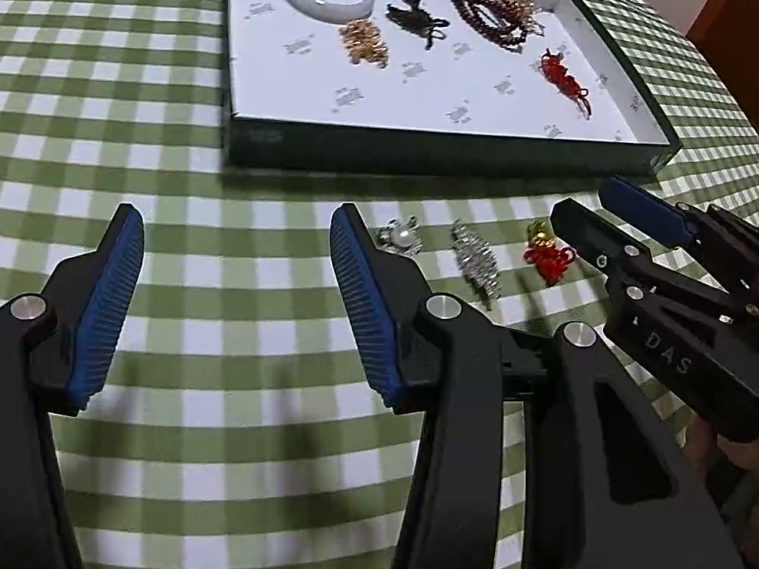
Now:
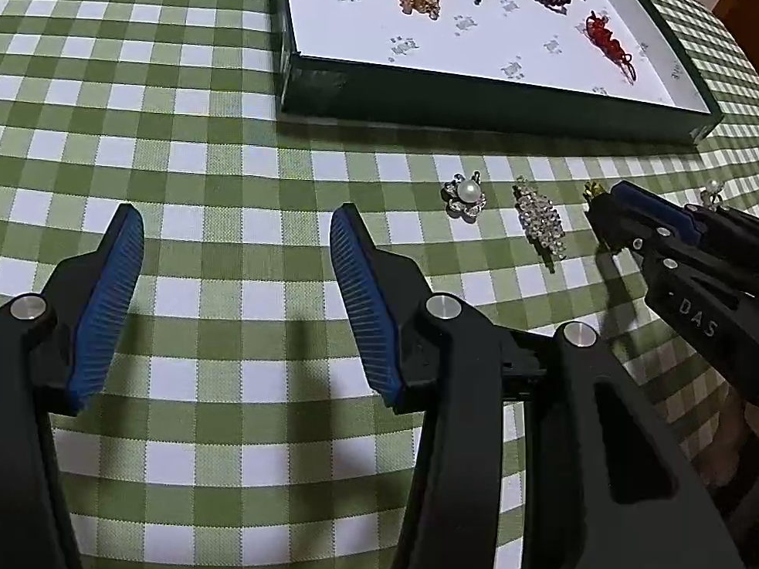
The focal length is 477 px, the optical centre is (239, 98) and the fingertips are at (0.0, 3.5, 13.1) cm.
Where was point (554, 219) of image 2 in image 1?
[490, 260]
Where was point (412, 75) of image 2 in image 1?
[350, 130]
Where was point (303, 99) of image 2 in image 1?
[247, 153]
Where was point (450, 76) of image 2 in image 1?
[382, 130]
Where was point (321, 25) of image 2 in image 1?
[266, 82]
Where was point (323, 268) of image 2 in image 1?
[259, 308]
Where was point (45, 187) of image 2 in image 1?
[13, 234]
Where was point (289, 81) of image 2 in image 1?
[231, 137]
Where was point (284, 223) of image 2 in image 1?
[224, 268]
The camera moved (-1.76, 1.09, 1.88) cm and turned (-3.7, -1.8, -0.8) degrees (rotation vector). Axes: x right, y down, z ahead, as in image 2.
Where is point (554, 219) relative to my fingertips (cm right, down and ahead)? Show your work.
Same point in image 1: (490, 260)
Lens distortion: too large to triangulate
Depth: about 18.0 cm
Right of the camera: about 14.6 cm
Down from the camera: about 5.6 cm
Offset = (right, down, depth) - fingertips = (14.6, 5.6, 18.0) - (0.0, 3.5, 13.1) = (14.6, 2.1, 4.9) cm
Would closing now pinch that exact spot? no
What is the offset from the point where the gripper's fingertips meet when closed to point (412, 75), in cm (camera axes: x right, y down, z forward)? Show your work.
Same point in image 1: (350, 130)
Lens distortion: too large to triangulate
Depth: about 18.4 cm
Right of the camera: about 7.0 cm
Down from the camera: about -0.9 cm
Offset = (right, down, depth) - fingertips = (7.0, -0.9, 18.4) - (0.0, 3.5, 13.1) = (7.0, -4.4, 5.3) cm
Would closing now pinch that exact spot? no
